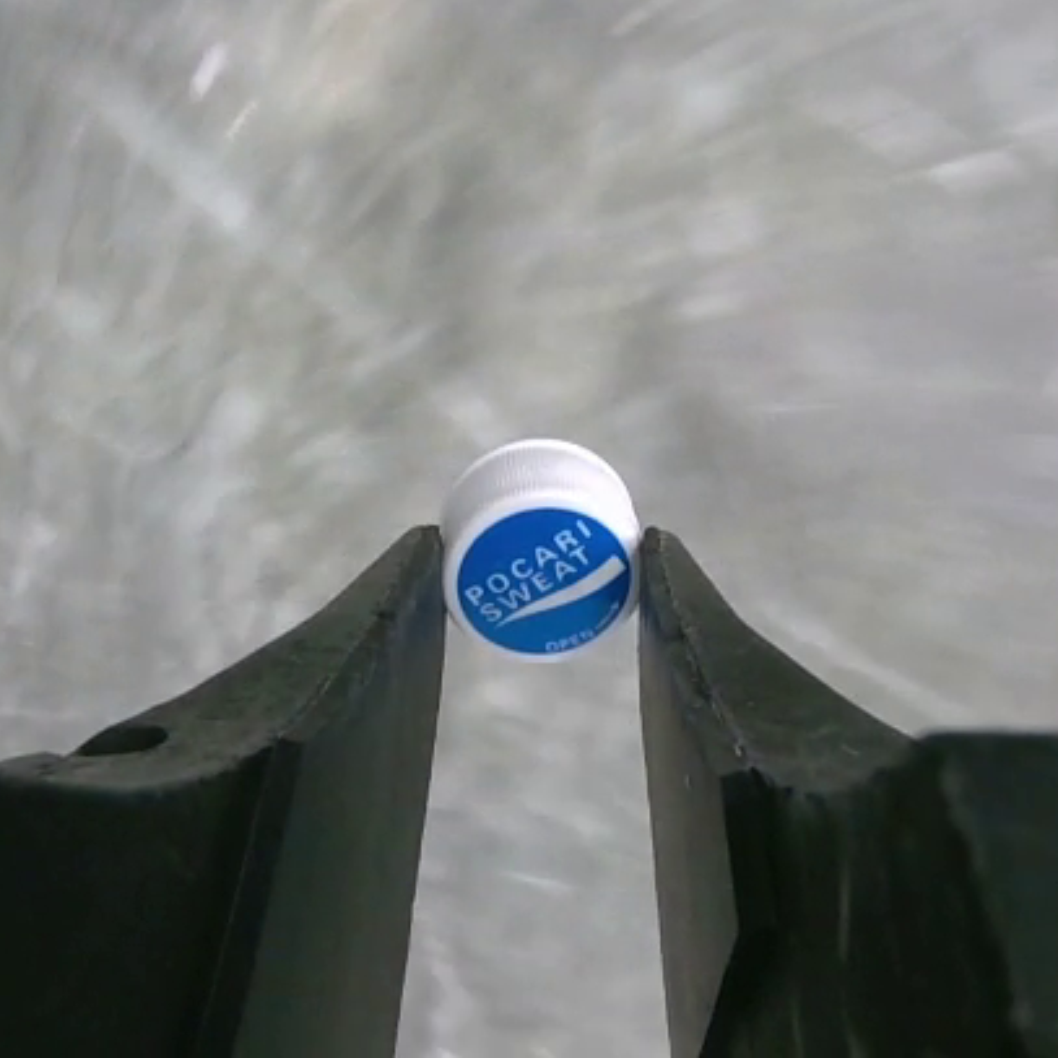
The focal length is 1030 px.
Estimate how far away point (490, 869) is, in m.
0.39
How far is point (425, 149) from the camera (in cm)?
32.4
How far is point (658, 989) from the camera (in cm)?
7.0
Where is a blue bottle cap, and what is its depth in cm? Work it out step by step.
Location: (544, 547)
Edges: (540, 440), (540, 658)
Size in the image = 658 - 440 = 218 px
True size ~ 3.1 cm
Depth = focal length * true size / size in the image = 1030 * 3.1 / 218 = 14.6 cm
